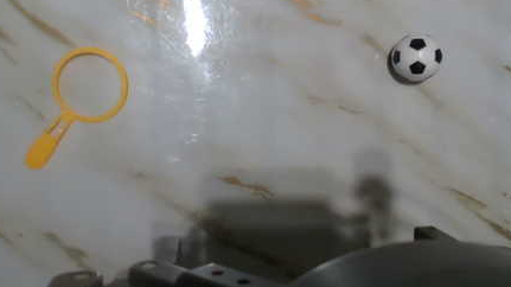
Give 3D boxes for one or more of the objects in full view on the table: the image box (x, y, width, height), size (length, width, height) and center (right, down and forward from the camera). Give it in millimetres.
1. small soccer ball: [390, 34, 52, 48]; [33, 32, 33]; [118, -65, 419] mm

